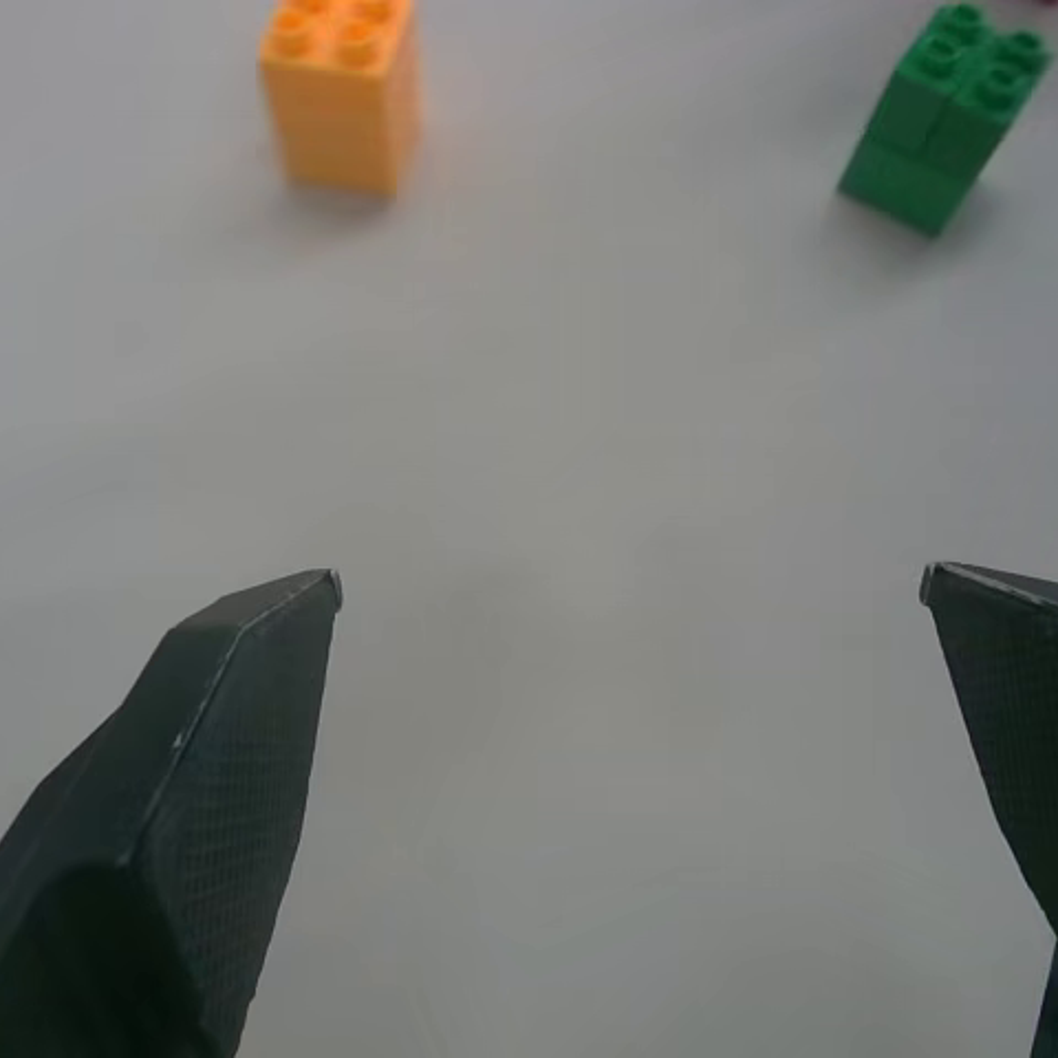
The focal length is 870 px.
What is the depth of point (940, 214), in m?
0.22
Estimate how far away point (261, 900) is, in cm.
7.2
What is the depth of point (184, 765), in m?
0.06
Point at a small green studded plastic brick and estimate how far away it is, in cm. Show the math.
Pixel: (931, 71)
Endpoints: (904, 58), (955, 93)
Size in pixels = sqrt((955 - 904)**2 + (93 - 58)**2) = 62 px
True size ~ 1.5 cm
Depth = focal length * true size / size in pixels = 870 * 1.5 / 62 = 21.0 cm
